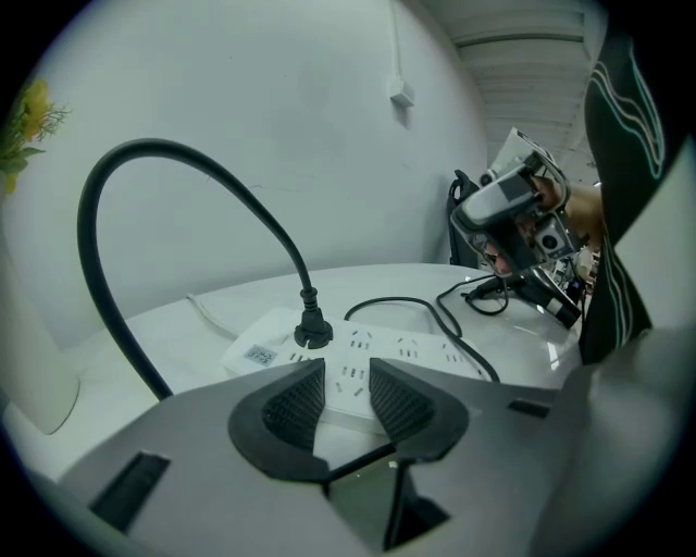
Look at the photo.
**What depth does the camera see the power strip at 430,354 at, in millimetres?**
124 millimetres

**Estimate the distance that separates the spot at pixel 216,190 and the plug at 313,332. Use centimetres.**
31 centimetres

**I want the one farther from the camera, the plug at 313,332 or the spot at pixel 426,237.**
the spot at pixel 426,237

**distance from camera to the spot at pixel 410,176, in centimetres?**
53 centimetres

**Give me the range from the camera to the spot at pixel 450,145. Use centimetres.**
67 centimetres

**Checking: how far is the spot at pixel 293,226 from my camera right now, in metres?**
0.35 metres

